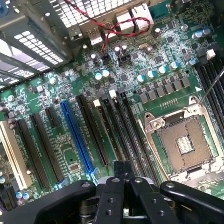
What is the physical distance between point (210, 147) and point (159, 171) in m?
0.067

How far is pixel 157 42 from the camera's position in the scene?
0.721 ft

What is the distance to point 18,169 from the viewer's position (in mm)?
214

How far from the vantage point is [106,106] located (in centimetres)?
22.2

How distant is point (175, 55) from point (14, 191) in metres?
0.260

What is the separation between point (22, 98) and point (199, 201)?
21.9 centimetres

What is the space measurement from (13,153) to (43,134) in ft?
0.135

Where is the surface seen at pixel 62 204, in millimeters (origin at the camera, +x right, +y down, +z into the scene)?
(-24, 44, 86)

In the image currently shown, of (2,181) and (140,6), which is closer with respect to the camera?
(140,6)

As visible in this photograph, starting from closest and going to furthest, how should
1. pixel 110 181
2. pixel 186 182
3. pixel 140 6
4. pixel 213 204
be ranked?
pixel 213 204 < pixel 110 181 < pixel 140 6 < pixel 186 182

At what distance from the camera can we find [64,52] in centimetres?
19.4

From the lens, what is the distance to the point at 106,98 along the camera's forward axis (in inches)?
8.01

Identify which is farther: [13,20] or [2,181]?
[2,181]

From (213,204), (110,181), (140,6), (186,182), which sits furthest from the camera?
(186,182)

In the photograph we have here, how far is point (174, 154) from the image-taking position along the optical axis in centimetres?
21.7

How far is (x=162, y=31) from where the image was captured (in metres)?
0.219

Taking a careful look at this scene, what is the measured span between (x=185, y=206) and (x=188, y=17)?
209 millimetres

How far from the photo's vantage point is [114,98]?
20.9 cm

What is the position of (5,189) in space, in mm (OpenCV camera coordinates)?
(-129, 94, 217)

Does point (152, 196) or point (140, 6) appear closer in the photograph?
point (152, 196)

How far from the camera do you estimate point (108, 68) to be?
0.223 meters

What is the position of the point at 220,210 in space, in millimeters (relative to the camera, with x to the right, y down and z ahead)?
(47, 43, 79)

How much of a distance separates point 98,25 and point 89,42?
0.027 m
